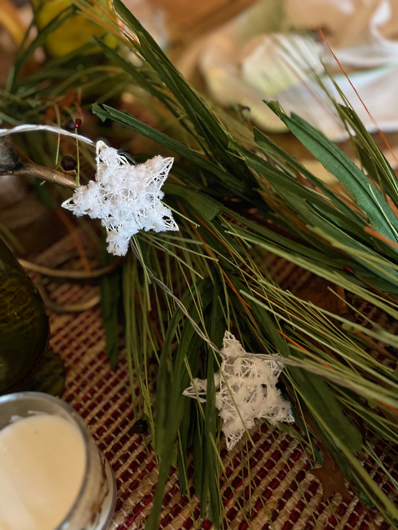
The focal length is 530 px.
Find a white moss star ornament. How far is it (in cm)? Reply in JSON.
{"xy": [244, 390], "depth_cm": 26.4}
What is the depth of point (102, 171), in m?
0.25
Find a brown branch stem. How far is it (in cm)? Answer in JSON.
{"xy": [43, 174], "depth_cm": 25.7}
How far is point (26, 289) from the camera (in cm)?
30.7
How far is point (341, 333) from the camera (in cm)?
27.6
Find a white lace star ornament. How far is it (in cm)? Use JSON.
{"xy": [124, 197], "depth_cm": 25.1}
